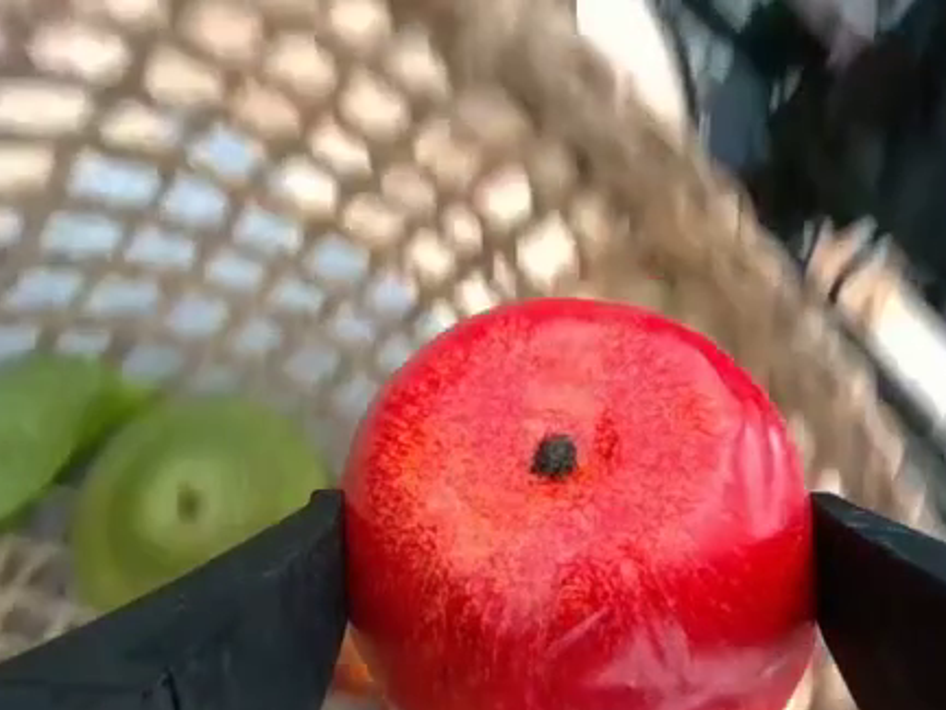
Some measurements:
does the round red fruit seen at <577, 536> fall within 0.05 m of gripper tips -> yes
